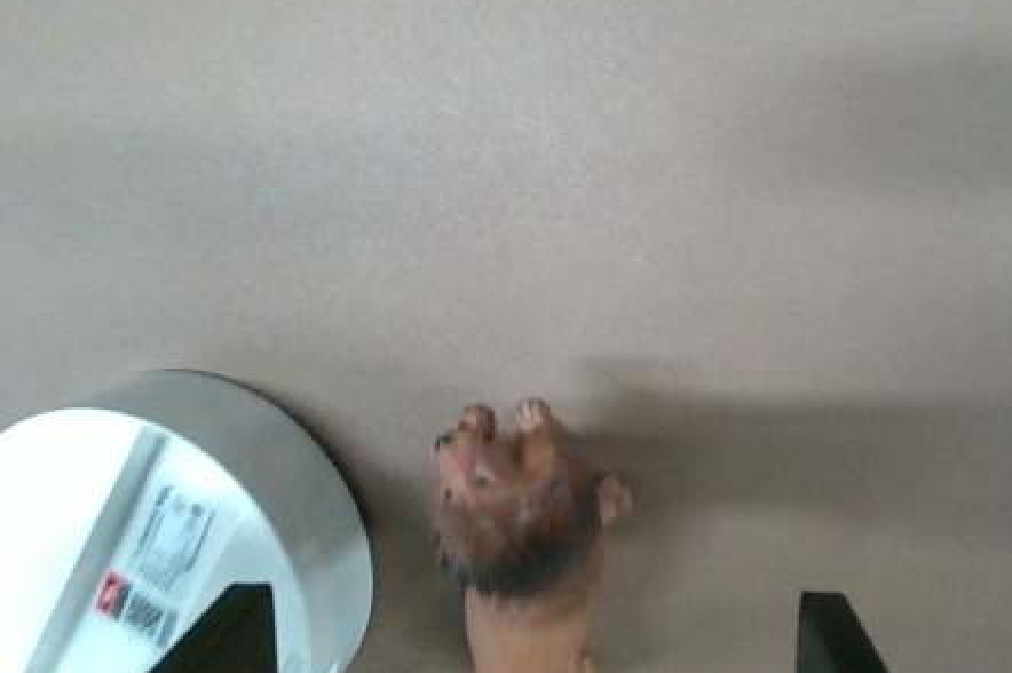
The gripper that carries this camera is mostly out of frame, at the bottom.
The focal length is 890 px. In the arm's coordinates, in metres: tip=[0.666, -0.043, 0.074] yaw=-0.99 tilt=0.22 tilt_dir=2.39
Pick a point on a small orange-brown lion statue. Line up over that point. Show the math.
Small orange-brown lion statue: at (523, 513)
Spot straight below the gripper: (569, 585)
Offset right in the image ≈ -0.006 m
Offset up in the image ≈ 0.020 m
Image right, in the arm's axes = (cos(yaw), sin(yaw)) = (cos(-0.99), sin(-0.99)) = (0.549, -0.836)
Image up, in the arm's axes = (-sin(yaw), cos(yaw)) = (0.836, 0.549)
Move = offset right * image right + offset up * image up = -0.006 * (0.549, -0.836) + 0.020 * (0.836, 0.549) = (0.013, 0.016) m
New position = tip + move = (0.666, -0.043) + (0.013, 0.016) = (0.679, -0.027) m
Length of the move = sqrt(0.013^2 + 0.016^2) = 0.021 m
Lined up already (within 0.02 m)? 0.021 >= 0.02, so no
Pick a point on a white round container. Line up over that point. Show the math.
White round container: at (111, 513)
Spot straight below the gripper: (569, 585)
Offset right in the image ≈ -0.137 m
Offset up in the image ≈ -0.002 m
Image right, in the arm's axes = (cos(yaw), sin(yaw)) = (cos(-0.99), sin(-0.99)) = (0.549, -0.836)
Image up, in the arm's axes = (-sin(yaw), cos(yaw)) = (0.836, 0.549)
Move = offset right * image right + offset up * image up = -0.137 * (0.549, -0.836) + (-0.002) * (0.836, 0.549) = (-0.077, 0.113) m
New position = tip + move = (0.666, -0.043) + (-0.077, 0.113) = (0.589, 0.070) m
Length of the move = sqrt((-0.077)^2 + 0.113^2) = 0.137 m
Lined up already (within 0.02 m)? 0.137 >= 0.02, so no
